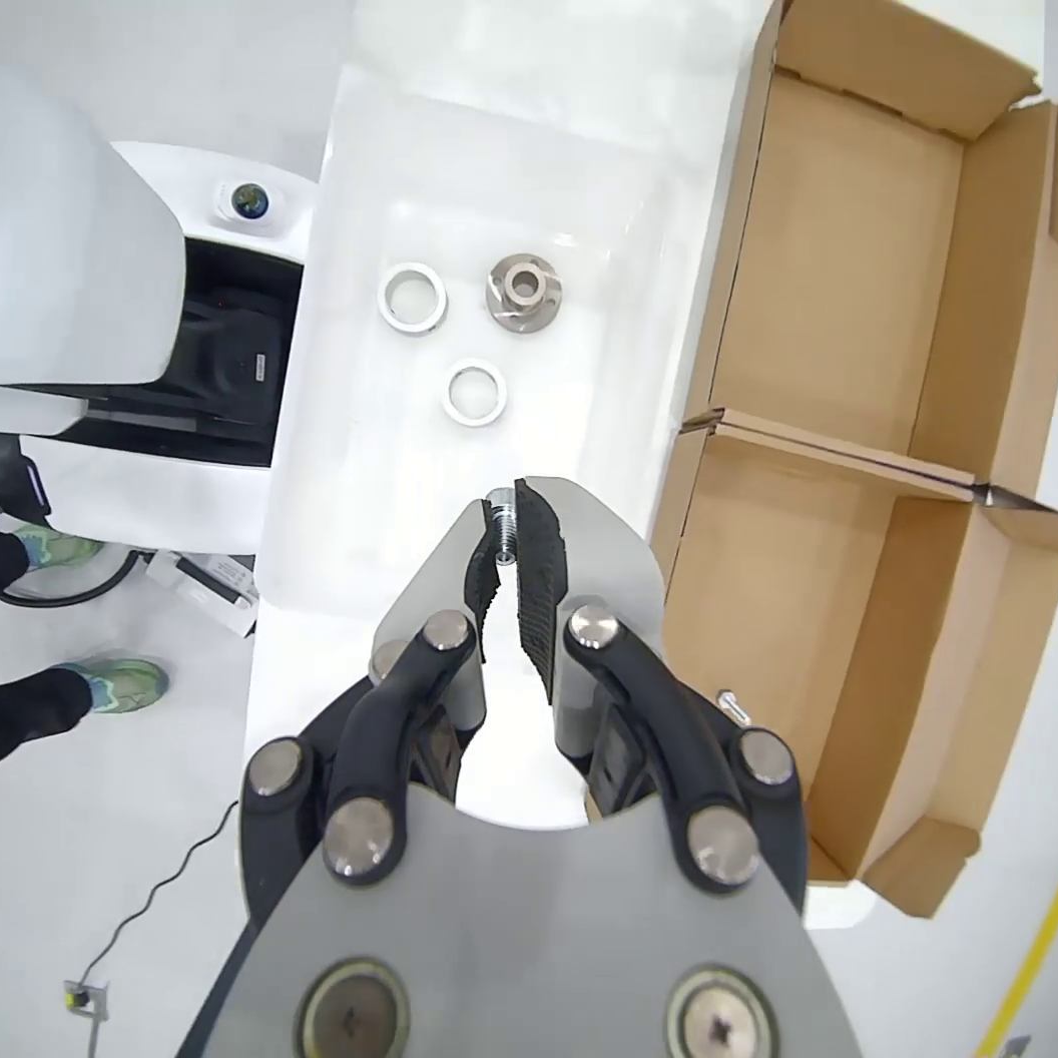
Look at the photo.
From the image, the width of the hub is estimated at 5.6 cm.
